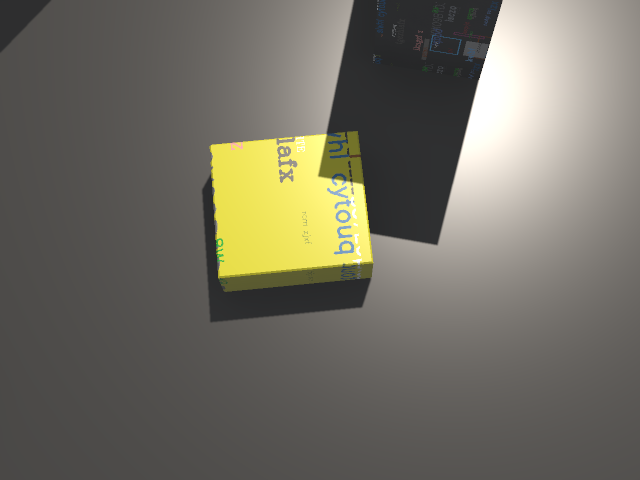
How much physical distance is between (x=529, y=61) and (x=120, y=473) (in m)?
0.307

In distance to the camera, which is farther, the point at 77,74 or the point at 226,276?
the point at 77,74

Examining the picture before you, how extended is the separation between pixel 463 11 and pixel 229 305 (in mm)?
187

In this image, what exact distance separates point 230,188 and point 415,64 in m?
0.127

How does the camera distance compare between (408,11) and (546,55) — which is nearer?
(408,11)

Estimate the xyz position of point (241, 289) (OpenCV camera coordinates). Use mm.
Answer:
(-40, 25, 498)

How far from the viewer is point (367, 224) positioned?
481 mm

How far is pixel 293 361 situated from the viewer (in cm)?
48.8

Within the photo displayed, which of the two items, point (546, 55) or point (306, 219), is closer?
point (306, 219)

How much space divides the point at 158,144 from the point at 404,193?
135mm

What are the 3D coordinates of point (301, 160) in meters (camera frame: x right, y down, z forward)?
(-0.009, -0.040, 0.492)

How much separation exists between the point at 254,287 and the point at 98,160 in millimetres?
112

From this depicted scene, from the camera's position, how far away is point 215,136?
0.527 meters

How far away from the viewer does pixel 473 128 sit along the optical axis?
52.6 cm

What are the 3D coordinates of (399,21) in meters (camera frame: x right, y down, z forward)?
(0.040, -0.111, 0.492)

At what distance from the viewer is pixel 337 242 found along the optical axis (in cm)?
47.8

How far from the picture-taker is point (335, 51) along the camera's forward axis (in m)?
0.542

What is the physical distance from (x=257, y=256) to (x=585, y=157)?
0.607ft

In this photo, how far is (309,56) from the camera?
54.1cm

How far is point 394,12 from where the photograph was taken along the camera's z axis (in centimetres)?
48.5

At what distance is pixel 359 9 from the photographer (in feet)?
1.803
